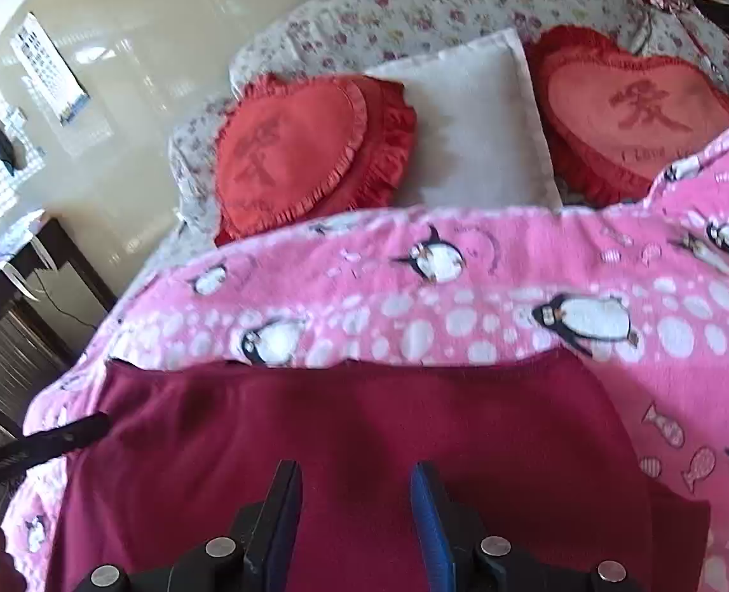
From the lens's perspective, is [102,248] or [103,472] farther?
[102,248]

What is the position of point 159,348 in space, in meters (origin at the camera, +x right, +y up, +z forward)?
(-0.171, -0.038, 0.295)

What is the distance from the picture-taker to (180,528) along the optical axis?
0.16 metres

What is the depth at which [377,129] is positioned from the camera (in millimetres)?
531

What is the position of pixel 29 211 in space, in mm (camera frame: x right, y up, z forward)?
(-1551, 503, 1332)

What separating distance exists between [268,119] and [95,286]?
1.47 meters

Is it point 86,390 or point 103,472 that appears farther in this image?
point 86,390

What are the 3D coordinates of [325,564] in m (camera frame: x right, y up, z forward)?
(-0.015, -0.104, 0.127)

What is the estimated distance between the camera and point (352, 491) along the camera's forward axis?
0.481 ft

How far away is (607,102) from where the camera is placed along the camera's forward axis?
50.0 cm

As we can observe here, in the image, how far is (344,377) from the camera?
0.20 m

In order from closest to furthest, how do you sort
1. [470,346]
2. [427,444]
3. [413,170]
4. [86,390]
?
[427,444] → [470,346] → [86,390] → [413,170]

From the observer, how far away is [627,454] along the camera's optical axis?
0.12 metres

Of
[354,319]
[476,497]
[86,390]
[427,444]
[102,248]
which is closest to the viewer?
[476,497]

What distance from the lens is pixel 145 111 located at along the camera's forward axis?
3.500 ft

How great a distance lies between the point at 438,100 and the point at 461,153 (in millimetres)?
99

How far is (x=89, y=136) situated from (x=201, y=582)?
1.60 meters

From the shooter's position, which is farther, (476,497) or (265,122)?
(265,122)

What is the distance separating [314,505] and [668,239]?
0.856 feet

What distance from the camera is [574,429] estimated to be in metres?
0.13

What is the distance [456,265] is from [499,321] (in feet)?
0.24

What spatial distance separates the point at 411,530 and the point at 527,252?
185mm

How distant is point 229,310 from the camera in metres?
0.30
